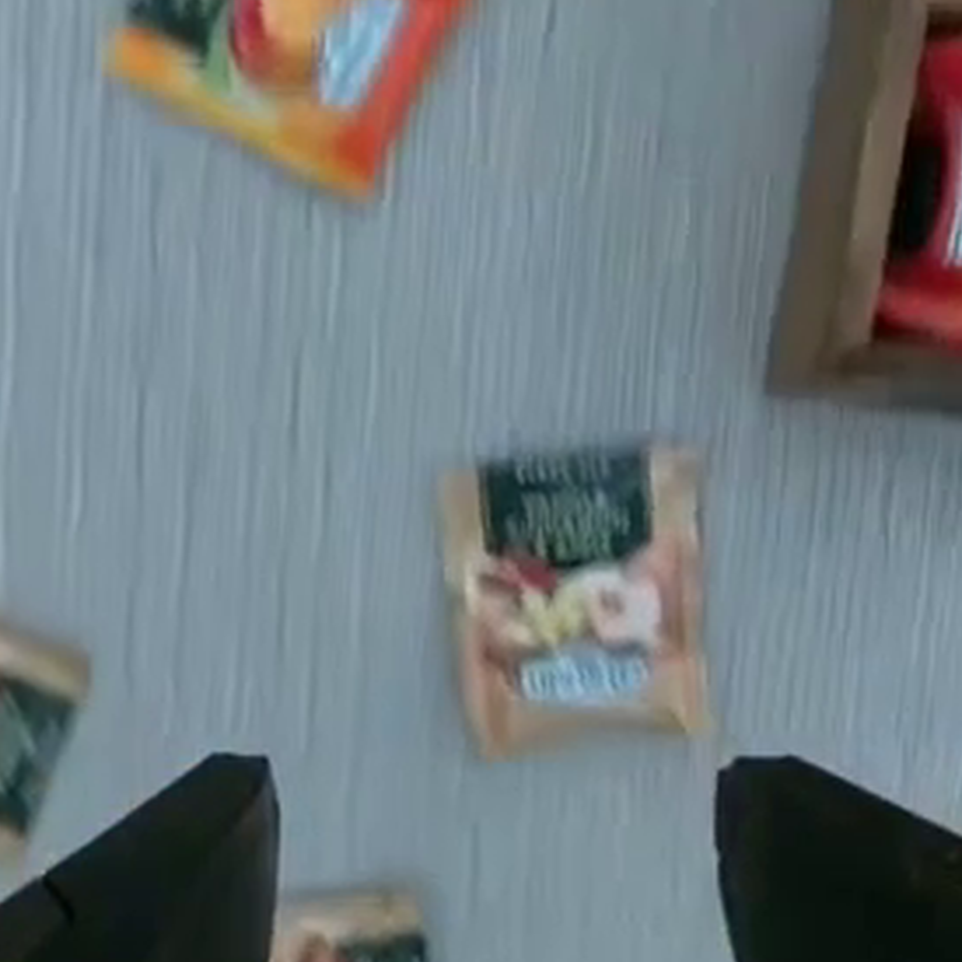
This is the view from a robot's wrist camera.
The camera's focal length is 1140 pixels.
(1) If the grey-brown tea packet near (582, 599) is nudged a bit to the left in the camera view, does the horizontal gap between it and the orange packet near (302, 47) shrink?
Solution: yes
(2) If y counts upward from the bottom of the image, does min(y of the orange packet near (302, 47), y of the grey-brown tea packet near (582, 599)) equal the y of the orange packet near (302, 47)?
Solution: no
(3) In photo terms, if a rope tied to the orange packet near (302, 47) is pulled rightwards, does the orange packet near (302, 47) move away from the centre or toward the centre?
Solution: toward the centre
